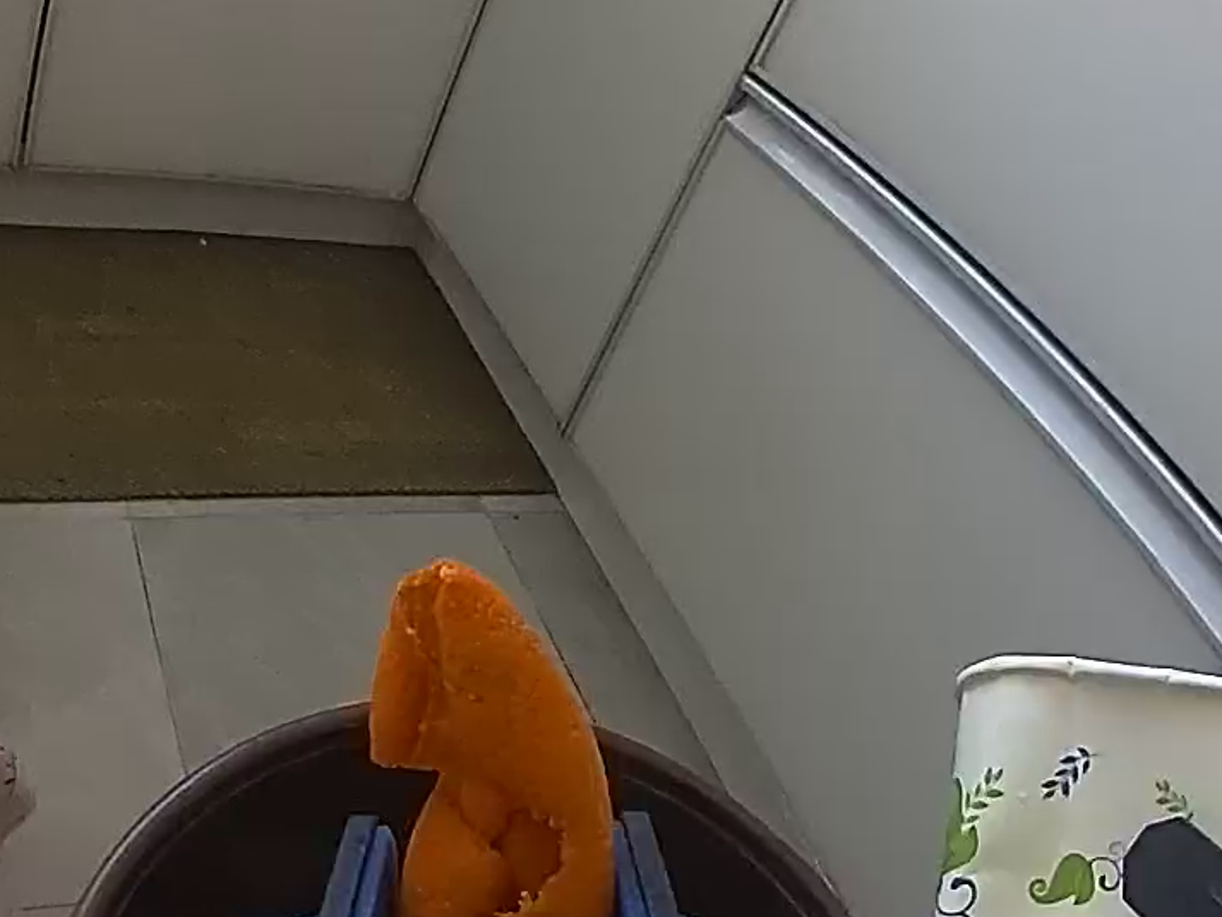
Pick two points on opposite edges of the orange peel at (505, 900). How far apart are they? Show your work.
Actual size: about 2.3 cm
Edges: (397, 901), (615, 900)
Size in the image = sqrt((615 - 397)^2 + (901 - 900)^2) = 218 px
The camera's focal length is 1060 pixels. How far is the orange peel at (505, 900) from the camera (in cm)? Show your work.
Distance = focal length * actual size / size in the image = 1060 * 2.3 / 218 = 11.2 cm
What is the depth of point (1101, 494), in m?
0.43
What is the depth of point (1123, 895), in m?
0.16
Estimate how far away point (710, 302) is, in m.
0.67
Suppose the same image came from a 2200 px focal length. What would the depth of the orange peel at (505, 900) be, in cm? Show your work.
Distance = focal length * actual size / size in the image = 2200 * 2.3 / 218 = 23.2 cm
